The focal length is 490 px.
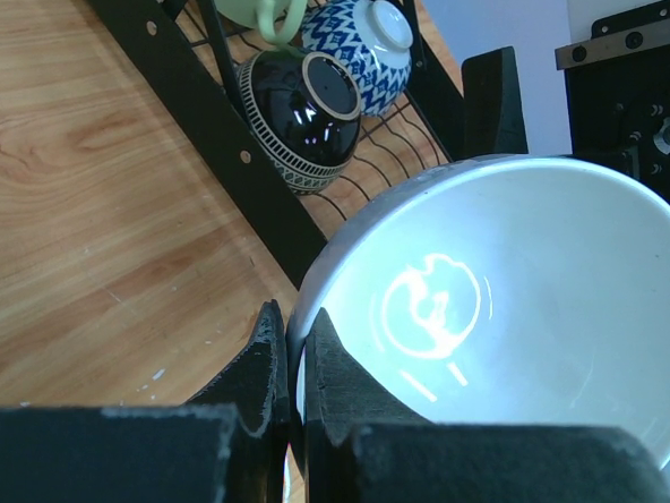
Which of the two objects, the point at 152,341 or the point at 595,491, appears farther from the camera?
the point at 152,341

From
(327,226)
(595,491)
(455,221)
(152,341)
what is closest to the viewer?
(595,491)

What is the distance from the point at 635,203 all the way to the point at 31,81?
0.320 metres

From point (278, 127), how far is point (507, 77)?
0.516ft

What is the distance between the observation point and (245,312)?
13.08 inches

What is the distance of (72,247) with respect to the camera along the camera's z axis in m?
0.271

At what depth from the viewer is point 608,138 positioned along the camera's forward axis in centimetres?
21.0

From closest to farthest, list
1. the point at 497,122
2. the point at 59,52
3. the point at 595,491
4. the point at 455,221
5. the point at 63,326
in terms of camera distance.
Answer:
the point at 595,491
the point at 455,221
the point at 497,122
the point at 63,326
the point at 59,52

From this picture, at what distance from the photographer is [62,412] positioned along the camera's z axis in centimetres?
3.3

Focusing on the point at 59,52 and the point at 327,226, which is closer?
the point at 59,52

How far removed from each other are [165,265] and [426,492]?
29.7 cm

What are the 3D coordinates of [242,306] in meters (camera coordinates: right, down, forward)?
(-0.064, 0.038, 0.332)

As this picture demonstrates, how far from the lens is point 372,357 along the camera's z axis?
161mm

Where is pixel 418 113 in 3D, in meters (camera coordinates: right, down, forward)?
(0.091, -0.152, 0.549)

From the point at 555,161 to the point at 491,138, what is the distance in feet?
0.320

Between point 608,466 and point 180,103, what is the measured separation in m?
0.322

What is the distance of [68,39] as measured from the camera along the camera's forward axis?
31.3cm

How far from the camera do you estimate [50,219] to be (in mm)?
268

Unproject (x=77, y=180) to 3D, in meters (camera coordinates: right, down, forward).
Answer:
(-0.156, -0.043, 0.286)

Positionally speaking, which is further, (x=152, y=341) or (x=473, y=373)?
(x=152, y=341)

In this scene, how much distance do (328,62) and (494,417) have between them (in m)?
0.265

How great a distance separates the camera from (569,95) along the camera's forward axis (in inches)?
8.57

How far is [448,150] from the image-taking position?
0.565 meters
